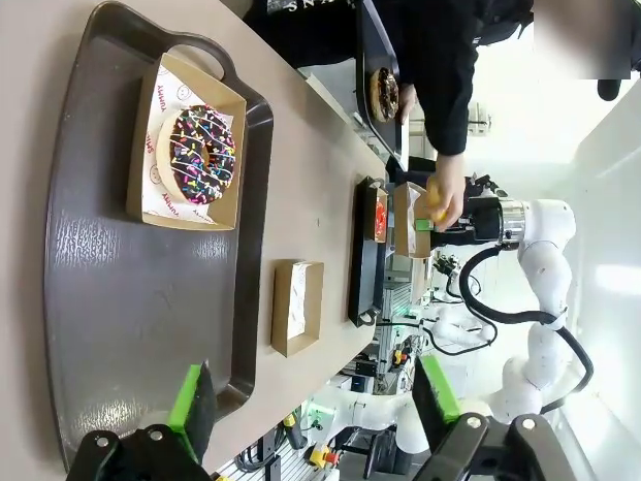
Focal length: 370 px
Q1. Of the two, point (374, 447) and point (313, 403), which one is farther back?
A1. Point (374, 447)

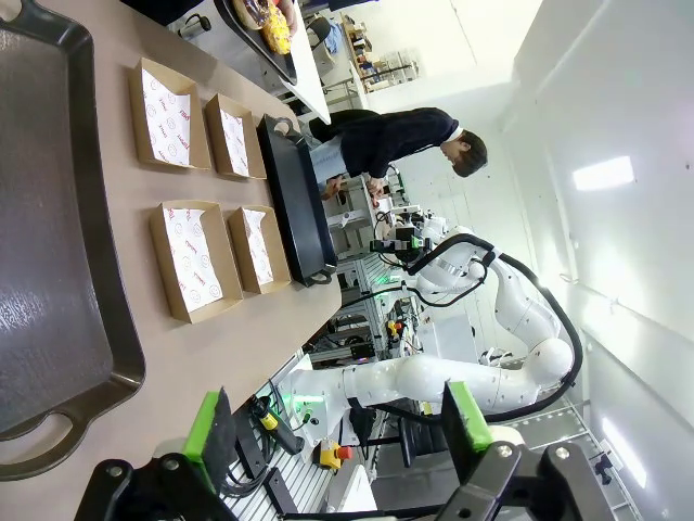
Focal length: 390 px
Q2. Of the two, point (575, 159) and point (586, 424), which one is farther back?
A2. Point (586, 424)

